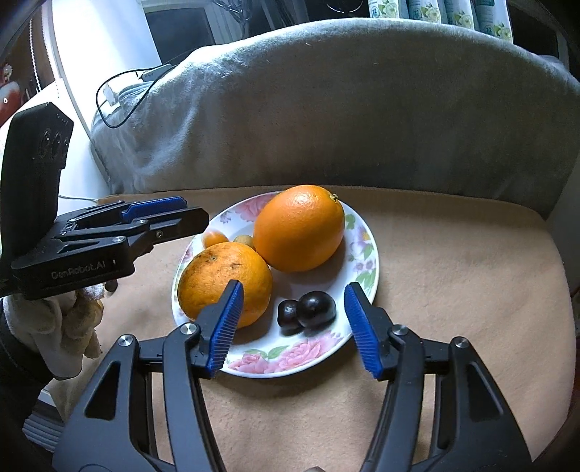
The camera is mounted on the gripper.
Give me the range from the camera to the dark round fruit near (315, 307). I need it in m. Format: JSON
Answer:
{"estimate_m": 0.134}
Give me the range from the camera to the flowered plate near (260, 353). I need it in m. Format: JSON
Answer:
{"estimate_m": 0.136}
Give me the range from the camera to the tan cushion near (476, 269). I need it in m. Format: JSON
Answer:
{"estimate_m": 0.144}
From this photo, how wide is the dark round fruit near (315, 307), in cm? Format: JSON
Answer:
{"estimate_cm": 2.6}
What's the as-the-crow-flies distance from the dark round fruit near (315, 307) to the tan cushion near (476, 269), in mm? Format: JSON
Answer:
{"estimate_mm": 148}
